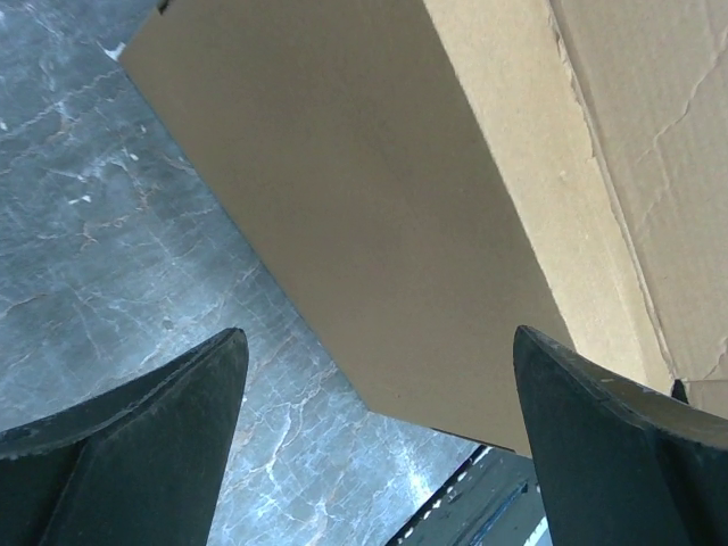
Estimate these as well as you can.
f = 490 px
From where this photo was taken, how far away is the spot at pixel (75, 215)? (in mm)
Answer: Around 238 mm.
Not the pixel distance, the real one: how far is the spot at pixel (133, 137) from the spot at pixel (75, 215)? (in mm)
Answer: Around 49 mm.
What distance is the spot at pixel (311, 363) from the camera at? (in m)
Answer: Around 0.316 m.
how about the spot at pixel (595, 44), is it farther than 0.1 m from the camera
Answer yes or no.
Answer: Yes.
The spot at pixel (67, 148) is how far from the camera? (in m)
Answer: Around 0.236 m.
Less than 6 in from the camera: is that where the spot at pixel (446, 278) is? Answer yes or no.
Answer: No.
